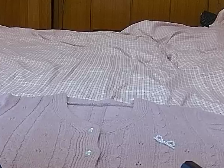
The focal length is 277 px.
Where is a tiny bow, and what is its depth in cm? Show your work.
Location: (164, 141)
Endpoints: (154, 136), (175, 146)
Span in the image = √((175 − 154)² + (146 − 136)²) = 23 px
Real span ≈ 4.0 cm
Depth = focal length × real span ÷ span in the image = 277 × 4.0 ÷ 23 = 48.2 cm
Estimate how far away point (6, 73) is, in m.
0.778
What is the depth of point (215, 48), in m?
1.183
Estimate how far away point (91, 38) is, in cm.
143.8
